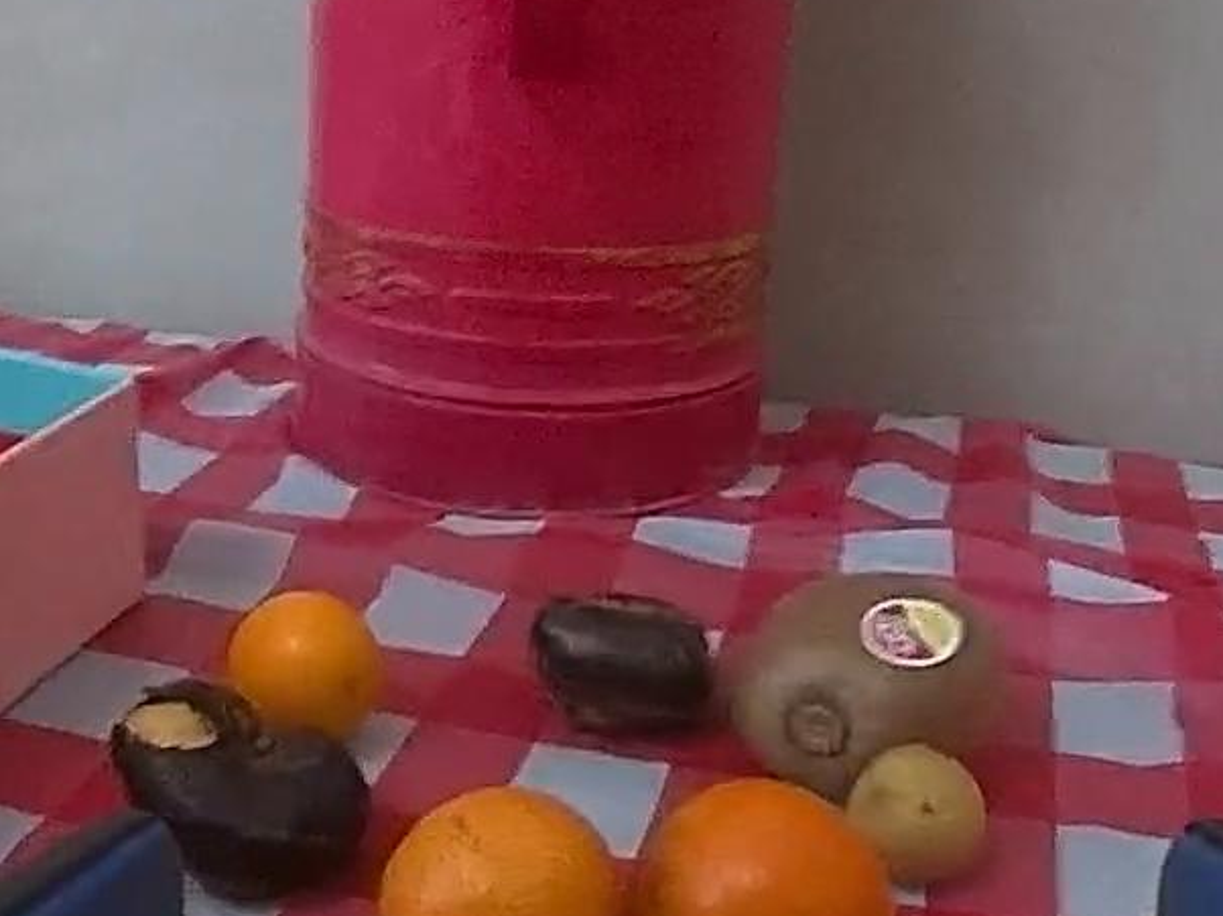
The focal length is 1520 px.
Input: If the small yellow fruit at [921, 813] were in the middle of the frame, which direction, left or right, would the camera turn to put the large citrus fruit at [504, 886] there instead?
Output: Left
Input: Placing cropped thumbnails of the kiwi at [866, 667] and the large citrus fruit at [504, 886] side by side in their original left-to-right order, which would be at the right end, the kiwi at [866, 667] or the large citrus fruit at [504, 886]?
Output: The kiwi
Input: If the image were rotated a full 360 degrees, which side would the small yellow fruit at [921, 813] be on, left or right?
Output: Right
